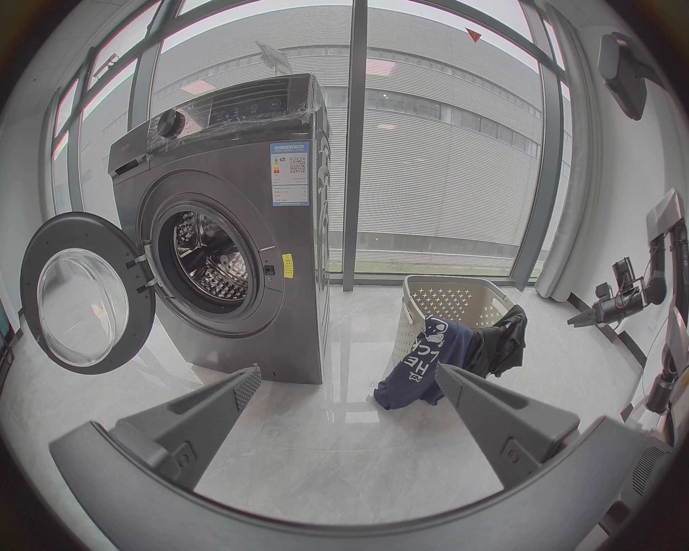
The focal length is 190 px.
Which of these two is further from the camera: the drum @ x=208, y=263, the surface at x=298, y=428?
My answer is the drum @ x=208, y=263.
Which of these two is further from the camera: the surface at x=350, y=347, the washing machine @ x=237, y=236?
My answer is the surface at x=350, y=347.
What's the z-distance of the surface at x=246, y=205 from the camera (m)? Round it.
It's roughly 0.32 metres from the lens.
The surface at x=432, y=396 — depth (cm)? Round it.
49 centimetres.
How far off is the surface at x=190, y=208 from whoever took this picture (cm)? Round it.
Roughly 31 centimetres.
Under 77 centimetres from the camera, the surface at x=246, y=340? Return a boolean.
true
